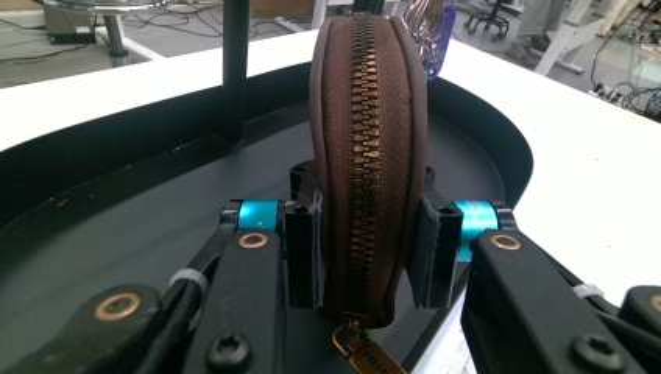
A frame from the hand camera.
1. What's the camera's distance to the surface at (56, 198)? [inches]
Close to 6 inches.
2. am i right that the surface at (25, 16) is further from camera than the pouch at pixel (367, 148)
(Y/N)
Y
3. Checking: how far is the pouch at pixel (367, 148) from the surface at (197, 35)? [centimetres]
211 centimetres or so.
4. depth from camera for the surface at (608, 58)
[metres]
That's 2.75 metres.
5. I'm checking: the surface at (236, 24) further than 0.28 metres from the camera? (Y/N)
N
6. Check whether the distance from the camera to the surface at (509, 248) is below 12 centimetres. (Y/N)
Y
